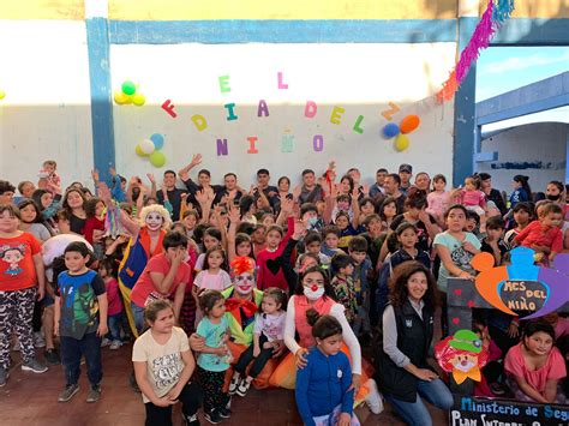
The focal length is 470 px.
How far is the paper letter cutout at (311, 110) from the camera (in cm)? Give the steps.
Endpoints: (310, 100), (310, 118)
True span ≈ 31.5 cm
Apparent span = 118 - 100 = 18 px
Distance from the camera = focal length × true span / apparent span = 470 × 31.5 / 18 = 822.5 cm
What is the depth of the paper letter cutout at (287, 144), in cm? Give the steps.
Endpoints: (287, 134), (287, 152)
True span ≈ 33.9 cm
Apparent span = 152 - 134 = 18 px
Distance from the camera = focal length × true span / apparent span = 470 × 33.9 / 18 = 885.2 cm
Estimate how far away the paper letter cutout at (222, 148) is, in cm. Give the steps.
Endpoints: (222, 138), (222, 156)
True span ≈ 31.9 cm
Apparent span = 156 - 138 = 18 px
Distance from the camera = focal length × true span / apparent span = 470 × 31.9 / 18 = 832.9 cm
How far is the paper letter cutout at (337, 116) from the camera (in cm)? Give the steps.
Endpoints: (340, 106), (333, 124)
True span ≈ 33.7 cm
Apparent span = √((340 - 333)² + (124 - 106)²) = 19 px
Distance from the camera = focal length × true span / apparent span = 470 × 33.7 / 19 = 833.6 cm
